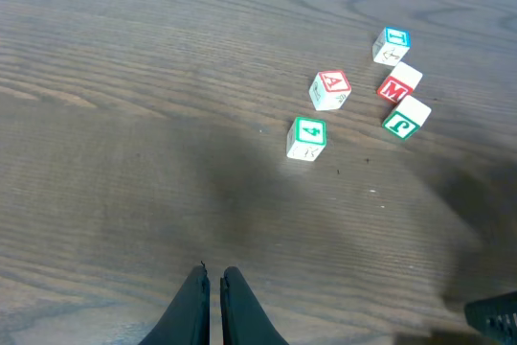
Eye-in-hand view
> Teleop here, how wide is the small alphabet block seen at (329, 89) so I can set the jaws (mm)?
43 mm
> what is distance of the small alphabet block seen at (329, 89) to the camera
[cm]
32.6 cm
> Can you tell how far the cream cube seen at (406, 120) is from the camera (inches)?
12.8 in
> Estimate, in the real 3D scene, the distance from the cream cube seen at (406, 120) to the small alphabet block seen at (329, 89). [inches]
3.4 in
